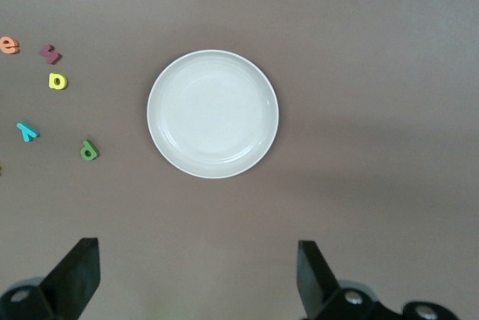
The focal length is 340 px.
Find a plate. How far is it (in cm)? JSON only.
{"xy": [213, 103], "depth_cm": 52.4}
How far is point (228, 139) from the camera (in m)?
0.537
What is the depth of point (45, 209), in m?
0.597
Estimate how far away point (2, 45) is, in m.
0.516
